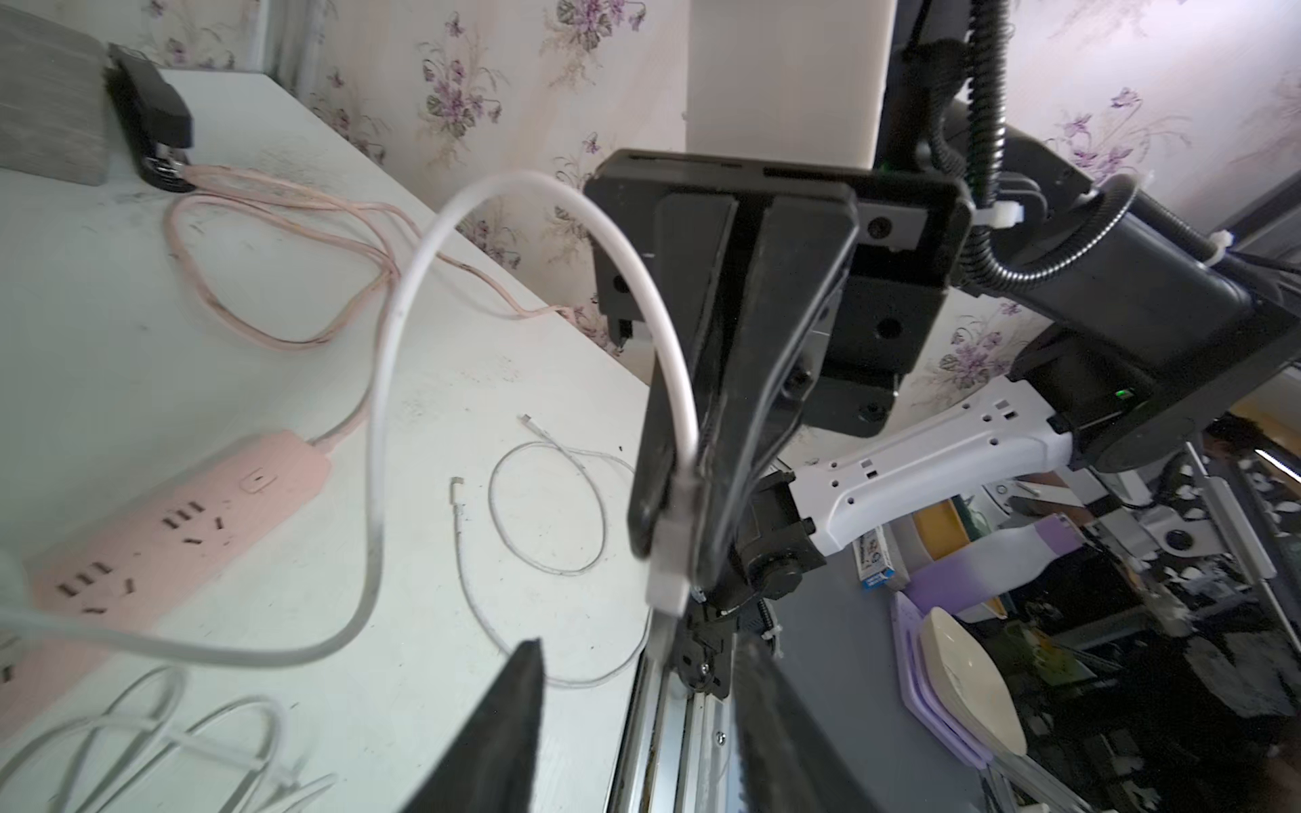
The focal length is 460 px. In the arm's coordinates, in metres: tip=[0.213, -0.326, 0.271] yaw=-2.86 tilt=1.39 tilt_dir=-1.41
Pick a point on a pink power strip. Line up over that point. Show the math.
Pink power strip: pixel (164, 549)
Where the gripper would land: (643, 658)
Error right in the picture ~ -0.151 m
Error up in the picture ~ 0.097 m
Picture right, in the arm's axes = (cos(yaw), sin(yaw)) = (cos(-2.86), sin(-2.86)) = (-0.961, -0.278)
Picture up, in the arm's axes = (-sin(yaw), cos(yaw)) = (0.278, -0.961)
Move = error right * picture right + error up * picture up = -0.151 * (-0.961, -0.278) + 0.097 * (0.278, -0.961) = (0.172, -0.051) m
Goal = tip + move = (0.213, -0.326) + (0.172, -0.051) = (0.385, -0.377) m
Distance to move = sqrt(0.172**2 + (-0.051)**2) = 0.179 m
Lined up already (within 0.02 m)? 0.179 >= 0.02, so no
